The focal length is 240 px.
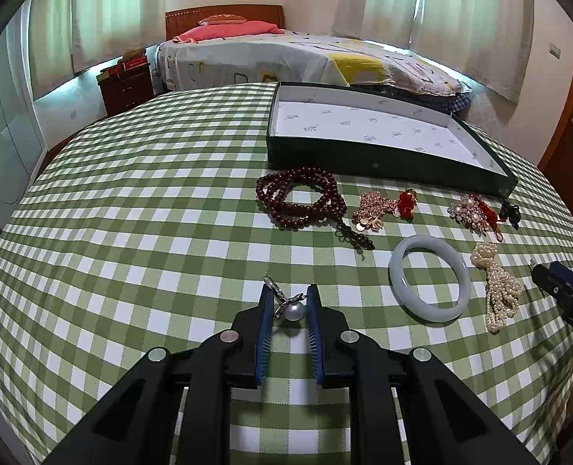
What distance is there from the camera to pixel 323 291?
0.139 meters

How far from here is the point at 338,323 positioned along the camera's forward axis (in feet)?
0.281

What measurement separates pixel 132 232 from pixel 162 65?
6.670 feet

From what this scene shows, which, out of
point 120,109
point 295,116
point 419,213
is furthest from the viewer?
point 120,109

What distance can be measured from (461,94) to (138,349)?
178.1cm

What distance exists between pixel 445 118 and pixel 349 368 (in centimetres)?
47.2

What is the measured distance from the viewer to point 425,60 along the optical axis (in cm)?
115.5

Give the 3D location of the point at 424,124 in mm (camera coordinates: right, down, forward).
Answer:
(246, -195, 338)

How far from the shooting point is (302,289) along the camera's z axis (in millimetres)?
140

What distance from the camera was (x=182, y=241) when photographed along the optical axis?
0.524 feet

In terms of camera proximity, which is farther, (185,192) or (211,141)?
(211,141)

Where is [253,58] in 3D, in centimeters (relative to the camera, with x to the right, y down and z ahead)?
(-11.4, -58.2, 62.7)

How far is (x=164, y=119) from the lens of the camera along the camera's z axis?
312 mm

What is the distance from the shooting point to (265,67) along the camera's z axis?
608mm

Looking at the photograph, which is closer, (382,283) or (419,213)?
(382,283)

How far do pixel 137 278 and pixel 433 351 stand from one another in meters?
0.199

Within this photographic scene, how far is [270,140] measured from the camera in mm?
190

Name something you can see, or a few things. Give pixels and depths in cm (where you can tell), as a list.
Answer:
- pale bangle (430, 278)
- green box (386, 161): 20.0 cm
- pearl pendant (292, 310): 12.1 cm
- pearl strands (499, 289)
- dark red bead necklace (302, 201)
- checked tablecloth (138, 224): 16.9 cm
